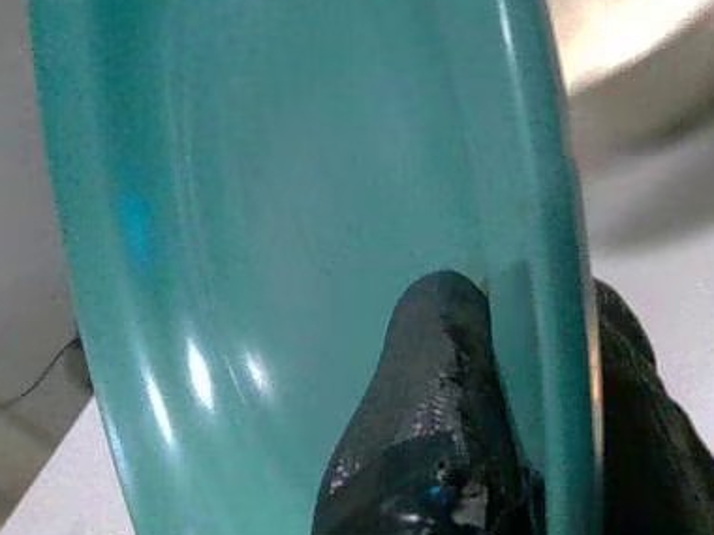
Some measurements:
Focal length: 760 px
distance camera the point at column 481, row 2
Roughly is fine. 2 inches, roughly.
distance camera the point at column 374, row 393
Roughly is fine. 3 inches, roughly.
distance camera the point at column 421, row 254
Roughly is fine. 4 inches, roughly.
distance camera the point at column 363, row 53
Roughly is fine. 4 inches, roughly.
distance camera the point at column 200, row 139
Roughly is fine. 7 inches, roughly.
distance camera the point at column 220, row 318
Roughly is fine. 8 inches, roughly.
